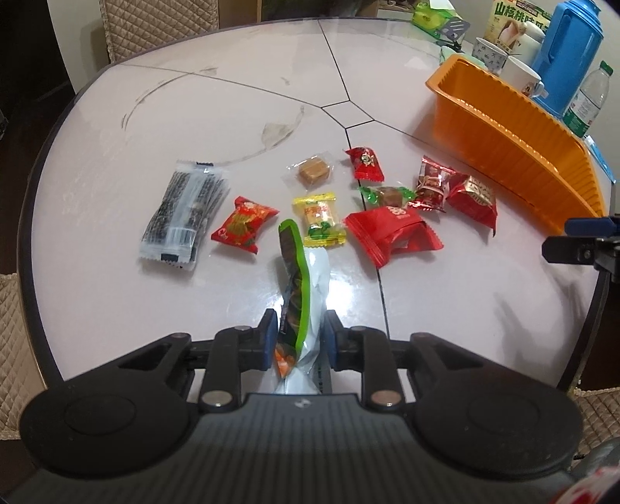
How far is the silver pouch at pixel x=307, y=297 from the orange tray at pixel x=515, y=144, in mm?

252 millimeters

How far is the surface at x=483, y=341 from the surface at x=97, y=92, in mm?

565 millimeters

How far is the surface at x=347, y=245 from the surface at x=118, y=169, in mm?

228 millimeters

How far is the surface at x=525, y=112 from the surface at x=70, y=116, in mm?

683 millimeters

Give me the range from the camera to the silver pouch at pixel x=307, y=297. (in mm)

144 millimeters

